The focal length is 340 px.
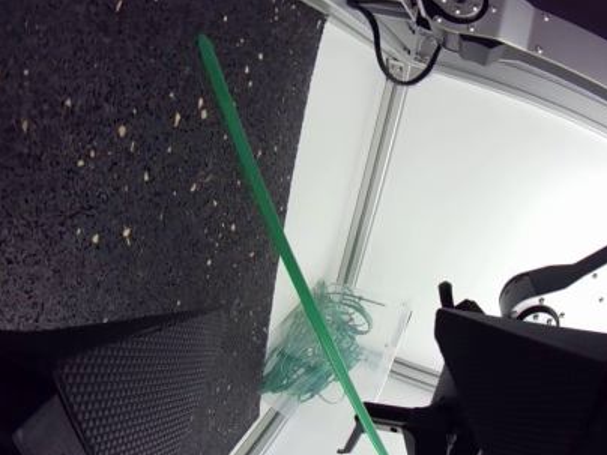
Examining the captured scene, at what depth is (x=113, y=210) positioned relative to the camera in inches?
6.37

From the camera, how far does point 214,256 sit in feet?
0.88

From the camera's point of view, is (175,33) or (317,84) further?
(317,84)

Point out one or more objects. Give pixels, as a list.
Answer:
- transparent bin (335,328)
- tie (268,213)

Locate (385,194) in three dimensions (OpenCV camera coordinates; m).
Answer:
(0.174, -0.071, 0.713)

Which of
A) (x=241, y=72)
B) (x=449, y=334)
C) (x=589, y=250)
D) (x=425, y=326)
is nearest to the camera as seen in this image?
(x=449, y=334)

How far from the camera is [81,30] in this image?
104 mm

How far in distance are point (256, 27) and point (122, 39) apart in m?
0.11

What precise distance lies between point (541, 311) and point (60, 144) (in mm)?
341

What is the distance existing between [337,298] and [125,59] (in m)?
0.52

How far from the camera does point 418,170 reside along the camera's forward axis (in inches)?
26.23

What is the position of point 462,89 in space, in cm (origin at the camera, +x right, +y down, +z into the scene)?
(30.3, -27.1, 57.4)

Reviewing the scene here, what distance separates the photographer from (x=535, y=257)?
0.60m

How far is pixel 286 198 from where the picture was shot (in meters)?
0.35

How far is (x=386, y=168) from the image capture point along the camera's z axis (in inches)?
26.41

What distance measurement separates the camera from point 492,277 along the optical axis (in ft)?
2.17

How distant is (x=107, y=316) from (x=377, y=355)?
38.0 cm
